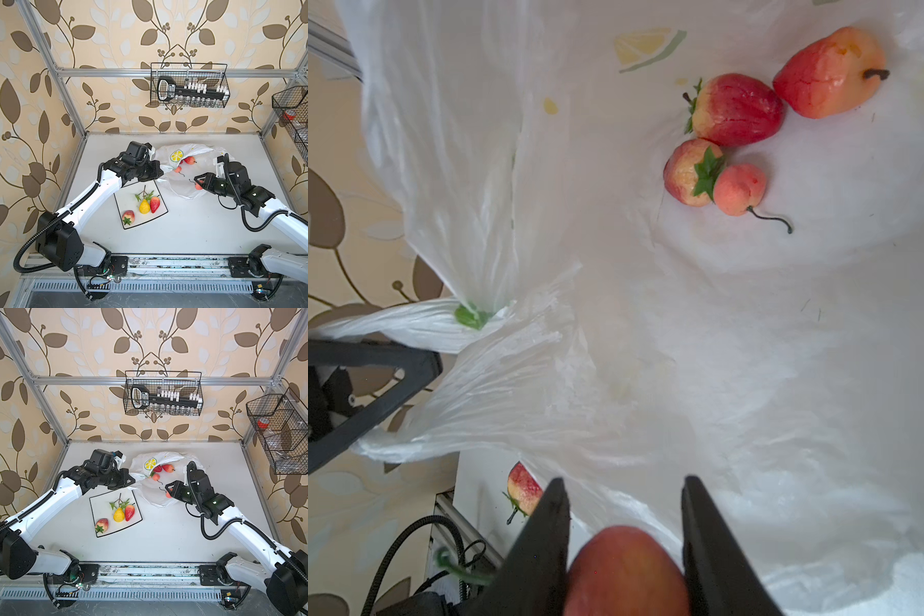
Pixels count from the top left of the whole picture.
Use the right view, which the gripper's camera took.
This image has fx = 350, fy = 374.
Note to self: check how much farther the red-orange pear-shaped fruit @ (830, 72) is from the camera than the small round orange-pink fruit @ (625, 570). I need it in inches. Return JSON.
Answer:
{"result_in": 5.9}
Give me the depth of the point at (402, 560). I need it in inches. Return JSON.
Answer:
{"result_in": 26.1}
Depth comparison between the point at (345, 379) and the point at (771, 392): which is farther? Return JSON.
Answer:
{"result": "point at (771, 392)"}
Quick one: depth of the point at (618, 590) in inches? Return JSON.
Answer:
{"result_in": 2.8}
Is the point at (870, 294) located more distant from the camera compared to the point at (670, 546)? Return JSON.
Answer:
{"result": true}
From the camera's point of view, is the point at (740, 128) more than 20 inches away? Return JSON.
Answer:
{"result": false}
